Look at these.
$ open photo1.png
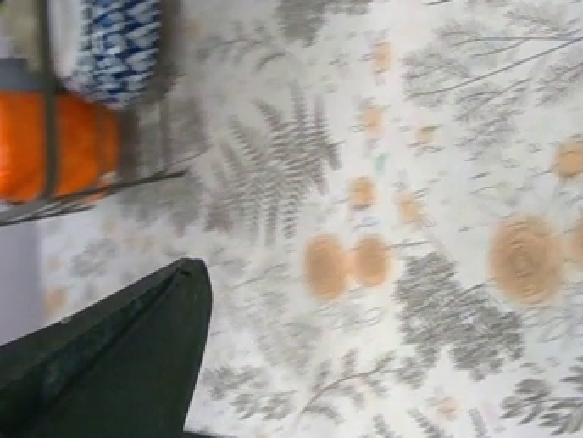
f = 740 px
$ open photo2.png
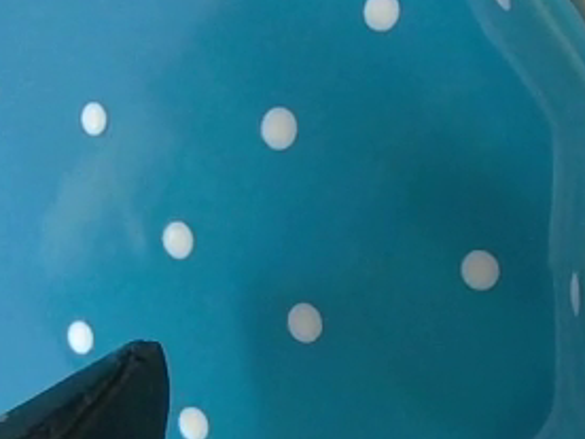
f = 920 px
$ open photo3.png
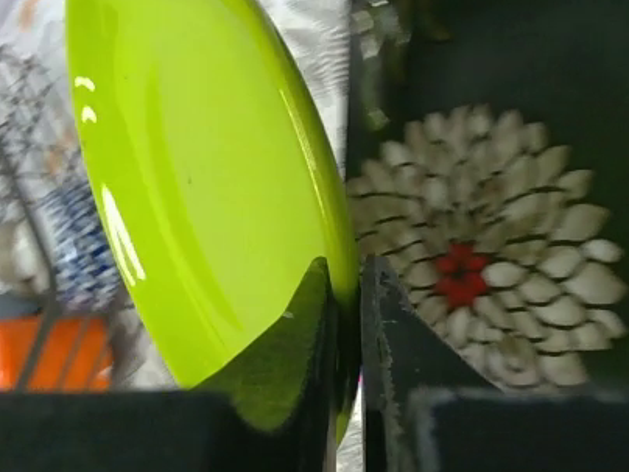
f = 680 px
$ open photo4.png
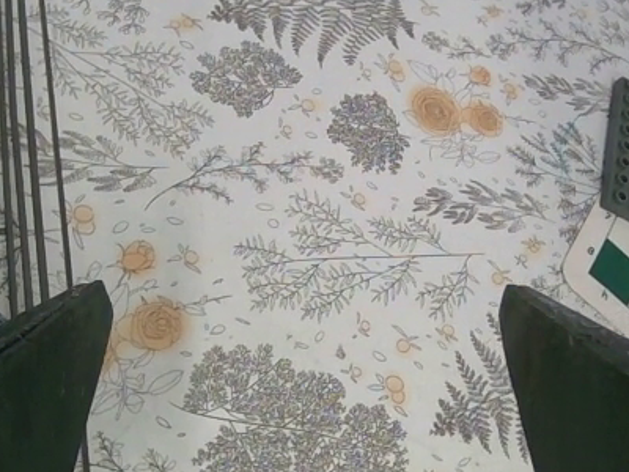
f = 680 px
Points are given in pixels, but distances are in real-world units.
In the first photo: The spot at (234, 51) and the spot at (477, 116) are 0.223m apart.
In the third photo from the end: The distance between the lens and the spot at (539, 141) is 0.144m.
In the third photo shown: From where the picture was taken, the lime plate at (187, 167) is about 0.209m away.
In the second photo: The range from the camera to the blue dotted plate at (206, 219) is 0.184m.
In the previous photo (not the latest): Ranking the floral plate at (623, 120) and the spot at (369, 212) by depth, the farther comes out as the spot at (369, 212).
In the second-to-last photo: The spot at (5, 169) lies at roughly 0.612m from the camera.
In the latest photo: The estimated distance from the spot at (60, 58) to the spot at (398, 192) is 0.228m.
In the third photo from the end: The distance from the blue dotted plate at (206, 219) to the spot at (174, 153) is 0.015m.
